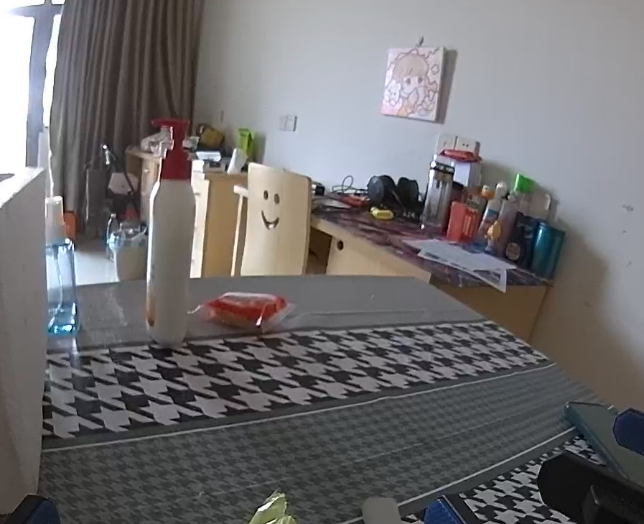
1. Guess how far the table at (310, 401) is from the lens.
approx. 33.7 cm
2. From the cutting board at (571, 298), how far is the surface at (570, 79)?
not in frame
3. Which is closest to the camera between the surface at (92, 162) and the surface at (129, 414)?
the surface at (129, 414)
